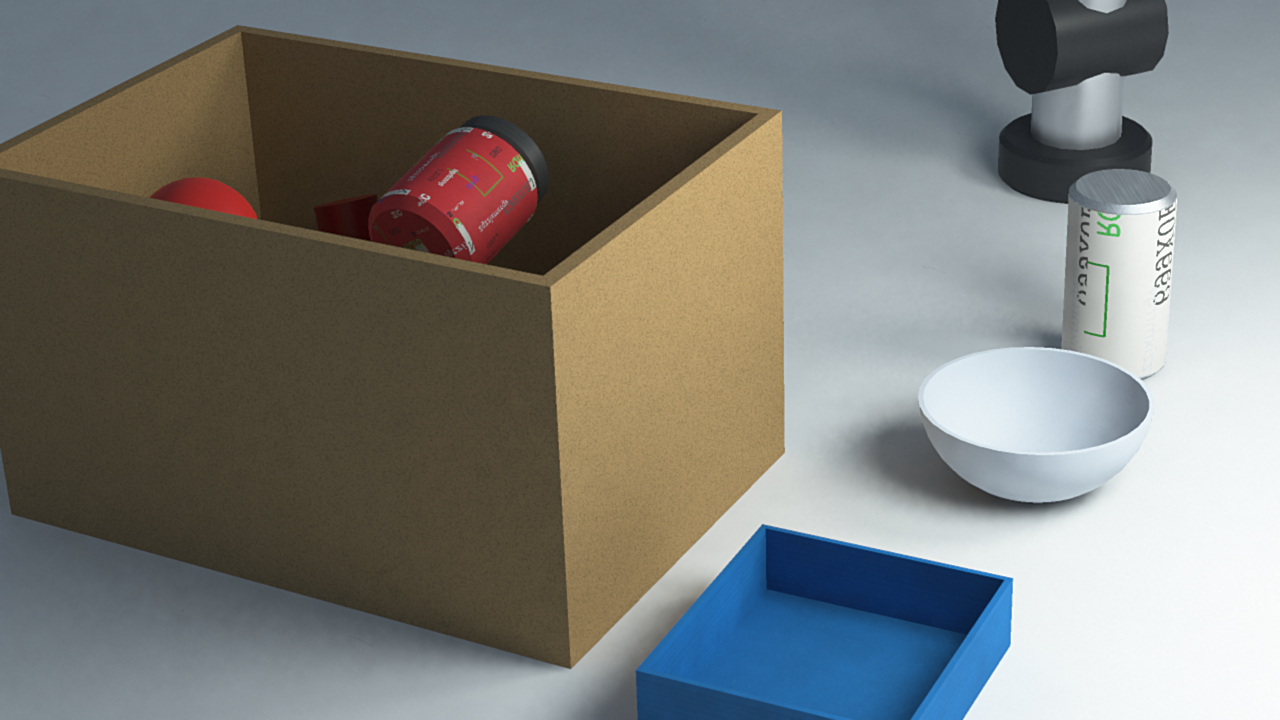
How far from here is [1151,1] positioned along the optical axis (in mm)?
1797

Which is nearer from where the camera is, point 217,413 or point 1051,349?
point 217,413

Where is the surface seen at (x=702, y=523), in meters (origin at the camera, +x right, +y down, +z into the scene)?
(0.036, 0.093, 1.418)

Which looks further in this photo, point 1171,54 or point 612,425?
point 1171,54

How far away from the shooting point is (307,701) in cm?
128.5

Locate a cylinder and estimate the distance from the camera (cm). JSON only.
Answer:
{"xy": [346, 216], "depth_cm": 146.3}

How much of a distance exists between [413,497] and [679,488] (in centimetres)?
15.9

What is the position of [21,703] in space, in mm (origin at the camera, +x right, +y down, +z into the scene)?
(-320, 178, 1292)

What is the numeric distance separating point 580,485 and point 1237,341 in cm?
54.9

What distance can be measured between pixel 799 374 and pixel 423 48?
0.715 m

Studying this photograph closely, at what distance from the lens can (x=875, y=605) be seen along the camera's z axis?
1334 mm

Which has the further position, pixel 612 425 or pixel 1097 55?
pixel 1097 55

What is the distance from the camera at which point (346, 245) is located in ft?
4.128

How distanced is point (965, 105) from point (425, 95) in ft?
2.108

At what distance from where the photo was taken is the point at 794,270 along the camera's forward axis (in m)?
1.743

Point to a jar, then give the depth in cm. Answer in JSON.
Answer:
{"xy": [464, 193], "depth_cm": 138.6}

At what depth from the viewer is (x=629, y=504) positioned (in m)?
1.329

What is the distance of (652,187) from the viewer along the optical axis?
1.461m

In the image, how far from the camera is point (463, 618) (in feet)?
4.350
